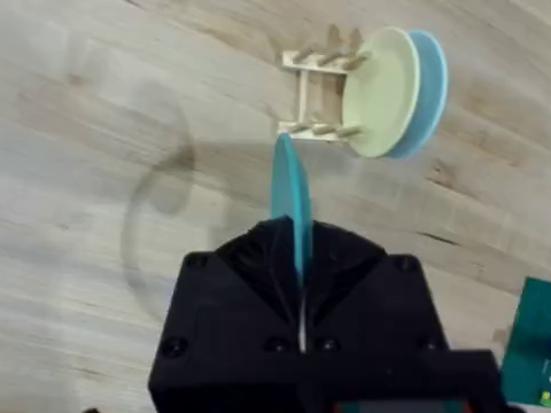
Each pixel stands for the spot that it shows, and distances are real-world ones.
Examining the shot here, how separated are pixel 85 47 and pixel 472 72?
1.311ft

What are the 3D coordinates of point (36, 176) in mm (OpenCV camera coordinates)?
(-209, -27, 379)

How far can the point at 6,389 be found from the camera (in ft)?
1.286

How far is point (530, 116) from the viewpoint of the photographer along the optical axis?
486 millimetres

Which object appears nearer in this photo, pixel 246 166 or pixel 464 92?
pixel 246 166

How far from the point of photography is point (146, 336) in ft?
1.358

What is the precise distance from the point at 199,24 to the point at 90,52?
100 mm

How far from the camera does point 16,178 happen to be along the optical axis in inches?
14.79

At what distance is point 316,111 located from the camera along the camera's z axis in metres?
0.426

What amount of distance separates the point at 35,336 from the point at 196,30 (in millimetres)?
317

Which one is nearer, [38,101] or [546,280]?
[38,101]

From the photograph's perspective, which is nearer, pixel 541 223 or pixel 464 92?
pixel 464 92

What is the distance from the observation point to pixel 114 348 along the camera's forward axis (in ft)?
1.340

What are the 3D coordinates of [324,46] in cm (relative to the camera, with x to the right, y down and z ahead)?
(5.0, -16.3, 42.3)

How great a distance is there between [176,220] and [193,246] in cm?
3.0

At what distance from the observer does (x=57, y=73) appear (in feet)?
1.226

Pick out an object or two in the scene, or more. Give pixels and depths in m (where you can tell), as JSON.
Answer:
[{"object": "pale yellow round plate", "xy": [379, 92], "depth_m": 0.369}, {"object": "light blue round plate", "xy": [427, 85], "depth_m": 0.338}, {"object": "table", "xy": [64, 172], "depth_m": 0.383}, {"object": "turquoise plate", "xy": [290, 212]}]

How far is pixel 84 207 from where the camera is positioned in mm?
390
